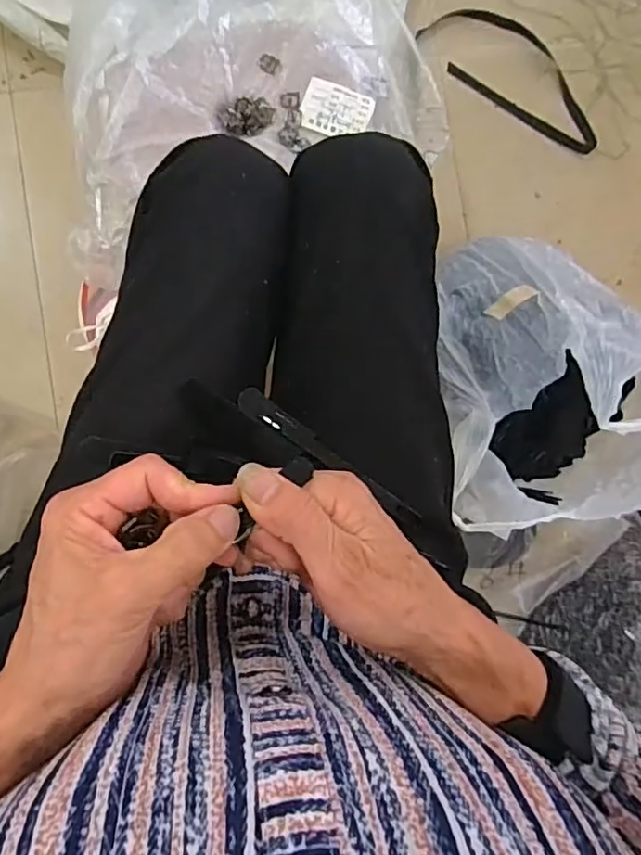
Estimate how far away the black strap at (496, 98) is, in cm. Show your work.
Edge pixels: (418, 29), (596, 148)
Actual size ~ 31.5 cm
Size in pixels = sqrt((596 - 418)**2 + (148 - 29)**2) = 214 px
Focal length ~ 570 px
Distance = focal length * actual size / size in pixels = 570 * 31.5 / 214 = 83.9 cm
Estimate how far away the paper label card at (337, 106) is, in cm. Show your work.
Edge pixels: (302, 99), (369, 124)
Actual size ~ 7.7 cm
Size in pixels = sqrt((369 - 302)**2 + (124 - 99)**2) = 72 px
Distance = focal length * actual size / size in pixels = 570 * 7.7 / 72 = 61.0 cm
